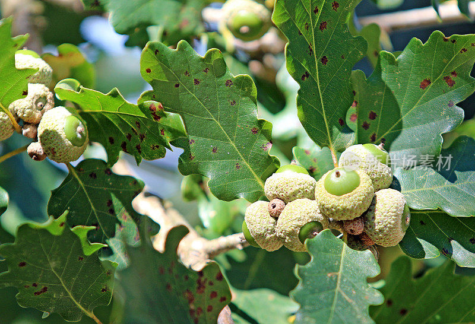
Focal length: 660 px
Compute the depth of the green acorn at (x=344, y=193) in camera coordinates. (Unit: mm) 176
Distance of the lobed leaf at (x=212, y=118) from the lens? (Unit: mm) 193
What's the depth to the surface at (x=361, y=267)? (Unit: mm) 178
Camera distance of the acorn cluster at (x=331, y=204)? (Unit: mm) 178
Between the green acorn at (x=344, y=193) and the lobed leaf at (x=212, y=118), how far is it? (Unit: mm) 45
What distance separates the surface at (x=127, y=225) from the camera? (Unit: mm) 206
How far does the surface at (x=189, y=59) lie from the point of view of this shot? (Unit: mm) 188
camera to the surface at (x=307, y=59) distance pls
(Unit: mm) 192
